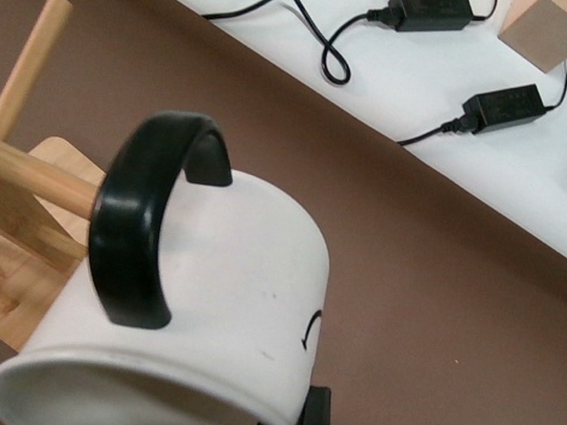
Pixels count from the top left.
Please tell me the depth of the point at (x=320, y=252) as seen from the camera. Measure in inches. About 6.4 in.
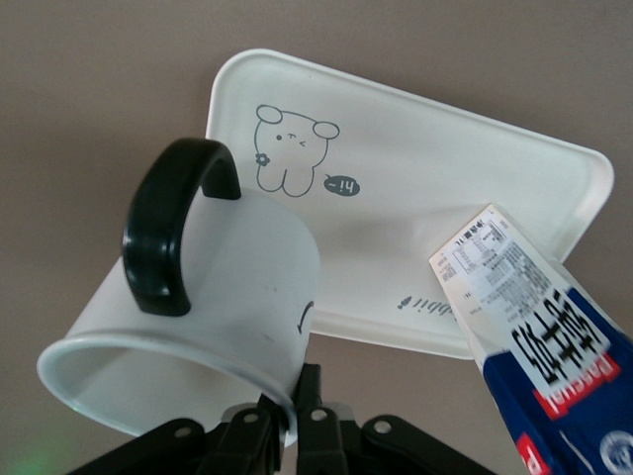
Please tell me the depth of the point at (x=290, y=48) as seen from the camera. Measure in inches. About 9.8 in.
